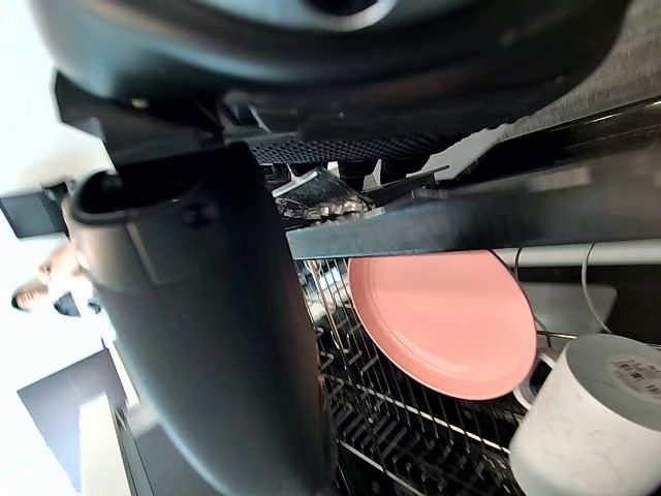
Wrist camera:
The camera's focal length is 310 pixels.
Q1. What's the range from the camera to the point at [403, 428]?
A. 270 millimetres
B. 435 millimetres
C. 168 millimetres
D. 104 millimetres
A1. B. 435 millimetres

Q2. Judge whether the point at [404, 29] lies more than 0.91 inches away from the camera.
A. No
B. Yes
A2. B. Yes

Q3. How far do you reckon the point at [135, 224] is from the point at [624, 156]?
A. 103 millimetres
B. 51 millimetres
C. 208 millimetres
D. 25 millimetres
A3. A. 103 millimetres

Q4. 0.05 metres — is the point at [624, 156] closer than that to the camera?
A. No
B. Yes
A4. A. No

